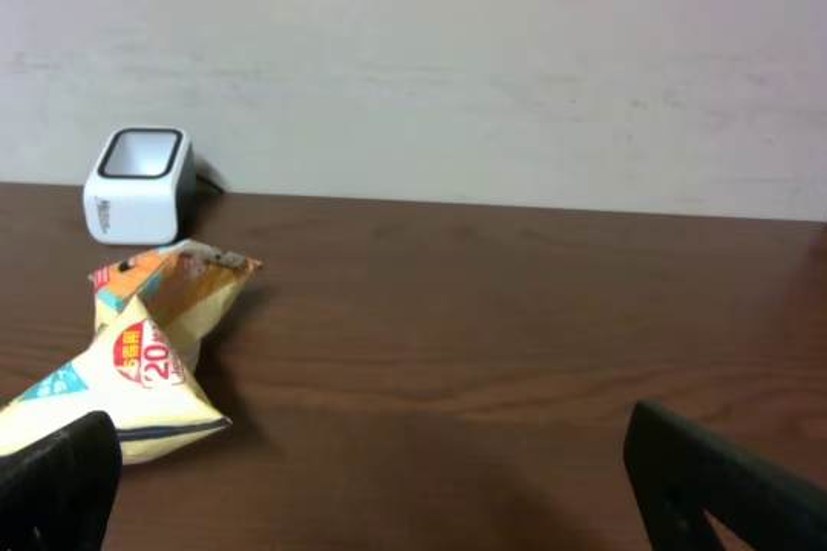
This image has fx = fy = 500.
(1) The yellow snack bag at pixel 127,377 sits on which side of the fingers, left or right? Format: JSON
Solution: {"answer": "left"}
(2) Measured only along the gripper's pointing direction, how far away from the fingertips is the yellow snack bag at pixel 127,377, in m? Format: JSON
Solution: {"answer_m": 0.116}
